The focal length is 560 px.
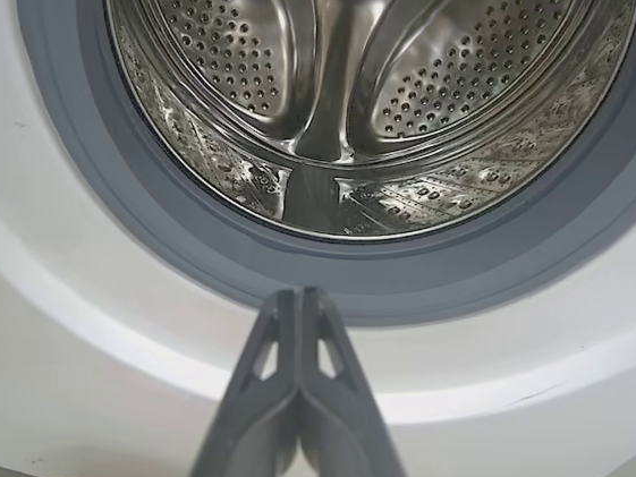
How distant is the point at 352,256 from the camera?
0.417 meters

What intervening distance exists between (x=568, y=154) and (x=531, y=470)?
248mm

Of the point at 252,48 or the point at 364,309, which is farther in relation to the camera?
the point at 252,48

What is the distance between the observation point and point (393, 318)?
1.220 ft

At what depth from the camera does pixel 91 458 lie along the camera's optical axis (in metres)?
0.470

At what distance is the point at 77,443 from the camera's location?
0.458 m

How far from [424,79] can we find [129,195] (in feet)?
1.495

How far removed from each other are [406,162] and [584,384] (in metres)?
0.417

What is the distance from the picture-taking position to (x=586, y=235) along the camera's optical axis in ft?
1.056

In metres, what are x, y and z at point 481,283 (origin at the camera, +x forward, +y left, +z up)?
(0.351, -0.102, -0.029)

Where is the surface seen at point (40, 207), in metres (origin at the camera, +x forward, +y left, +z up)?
(0.343, 0.171, 0.019)

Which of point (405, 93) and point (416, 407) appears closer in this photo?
point (416, 407)

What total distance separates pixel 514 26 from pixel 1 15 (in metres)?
0.547

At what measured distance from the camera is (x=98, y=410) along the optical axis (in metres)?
0.427

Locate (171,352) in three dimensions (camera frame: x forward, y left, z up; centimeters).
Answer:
(40.4, 10.7, -8.4)

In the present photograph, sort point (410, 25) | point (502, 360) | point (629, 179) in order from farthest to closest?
1. point (410, 25)
2. point (502, 360)
3. point (629, 179)

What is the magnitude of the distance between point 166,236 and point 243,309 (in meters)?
0.074

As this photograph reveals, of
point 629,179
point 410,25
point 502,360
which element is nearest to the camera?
point 629,179

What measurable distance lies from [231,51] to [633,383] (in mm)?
544

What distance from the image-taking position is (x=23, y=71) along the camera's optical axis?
0.965ft

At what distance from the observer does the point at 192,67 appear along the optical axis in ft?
2.258

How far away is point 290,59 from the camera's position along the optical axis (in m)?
0.670

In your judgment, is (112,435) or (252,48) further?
(252,48)
